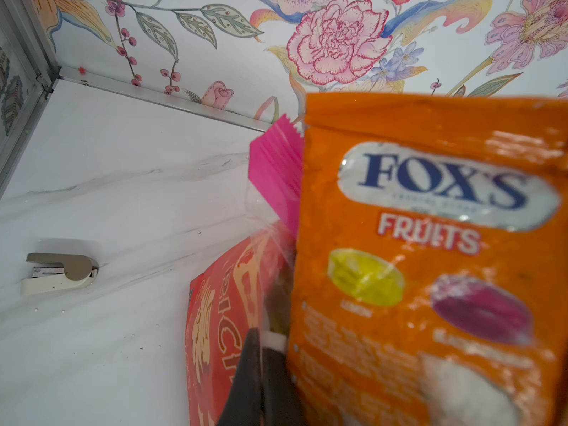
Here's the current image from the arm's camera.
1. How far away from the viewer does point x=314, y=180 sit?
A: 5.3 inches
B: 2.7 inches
B
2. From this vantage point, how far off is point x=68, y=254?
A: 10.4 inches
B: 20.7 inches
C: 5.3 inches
A
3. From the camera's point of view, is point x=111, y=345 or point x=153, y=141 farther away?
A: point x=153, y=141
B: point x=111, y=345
A
